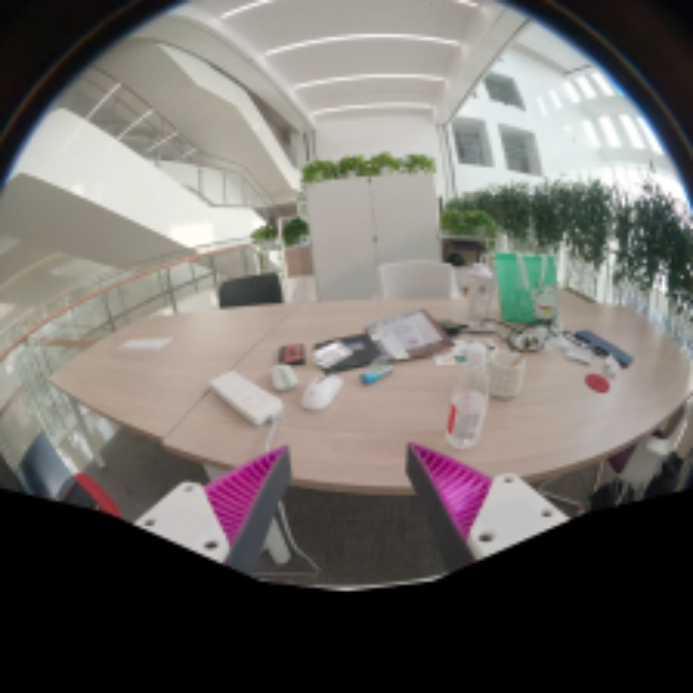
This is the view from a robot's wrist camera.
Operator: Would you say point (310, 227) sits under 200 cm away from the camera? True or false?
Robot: False
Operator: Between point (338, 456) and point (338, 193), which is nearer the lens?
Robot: Point (338, 456)
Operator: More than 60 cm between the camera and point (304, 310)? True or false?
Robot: True
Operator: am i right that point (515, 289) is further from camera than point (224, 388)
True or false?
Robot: True
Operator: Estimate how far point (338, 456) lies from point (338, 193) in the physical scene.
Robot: 311.7 cm
